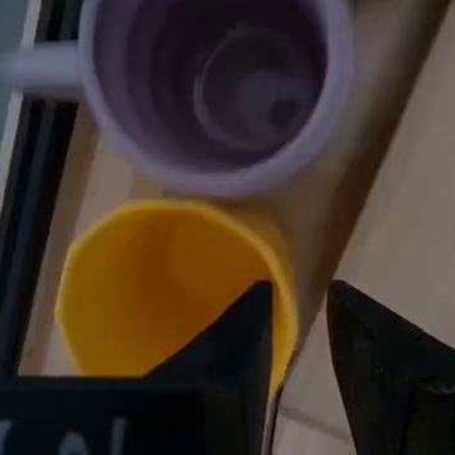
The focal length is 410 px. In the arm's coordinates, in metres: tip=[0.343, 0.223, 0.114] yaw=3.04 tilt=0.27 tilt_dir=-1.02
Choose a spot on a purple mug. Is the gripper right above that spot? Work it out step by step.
Purple mug: at (216, 87)
Spot straight below the gripper: (323, 242)
Error right in the image ≈ -0.052 m
Error up in the image ≈ 0.077 m
Image right, in the arm's axes = (cos(yaw), sin(yaw)) = (cos(3.04), sin(3.04)) = (-0.995, 0.101)
Image up, in the arm's axes = (-sin(yaw), cos(yaw)) = (-0.101, -0.995)
Move = error right · image right + error up · image up = -0.052 · (-0.995, 0.101) + 0.077 · (-0.101, -0.995) = (0.044, -0.082) m
Goal = tip + move = (0.343, 0.223) + (0.044, -0.082) = (0.387, 0.141) m
Length of the move = √(0.044² + (-0.082)²) = 0.093 m
Lined up (within 0.02 m)? 0.093 ≥ 0.02, so no
